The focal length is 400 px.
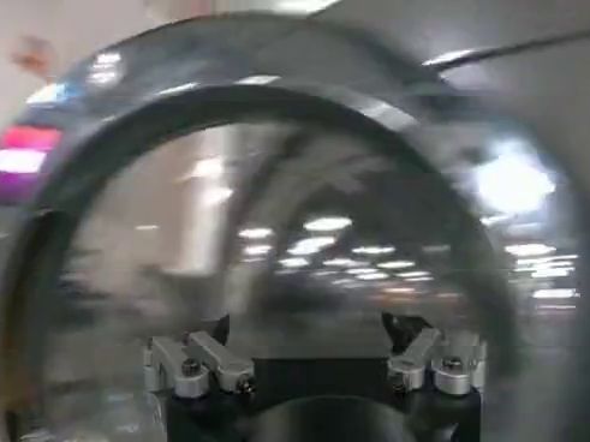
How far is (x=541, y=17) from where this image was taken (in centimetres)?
40.2

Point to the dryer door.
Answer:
(263, 242)

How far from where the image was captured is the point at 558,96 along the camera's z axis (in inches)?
15.02

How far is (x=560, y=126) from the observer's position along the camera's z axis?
375 mm

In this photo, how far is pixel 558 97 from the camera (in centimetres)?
38.1

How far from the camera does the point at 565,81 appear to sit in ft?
1.249
